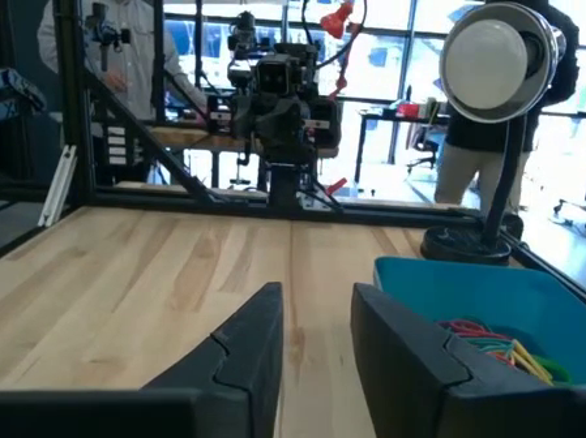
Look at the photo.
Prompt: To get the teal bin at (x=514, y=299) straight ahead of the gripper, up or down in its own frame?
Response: It's down.

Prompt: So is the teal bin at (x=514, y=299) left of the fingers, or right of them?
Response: Right, judging by the image.

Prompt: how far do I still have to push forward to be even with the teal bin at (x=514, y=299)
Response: 30.9 cm.

